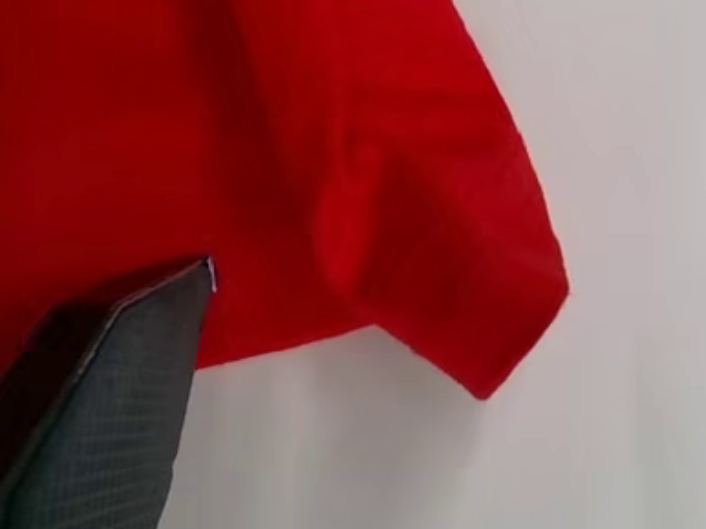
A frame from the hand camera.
Input: Camera-to-spot at pixel column 659, row 458 range?
Output: 12.8 centimetres
Input: Camera-to-spot at pixel column 664, row 475 range?
Output: 12.8 centimetres
Input: Camera-to-spot at pixel column 196, row 317 range?
Output: 9.9 centimetres
Input: Camera-to-spot at pixel column 628, row 174 range?
Output: 13.3 centimetres
Input: Camera-to-spot at pixel column 452, row 101 range?
Output: 13.6 centimetres
Input: Camera-to-spot at pixel column 183, row 291 range?
Output: 9.7 centimetres
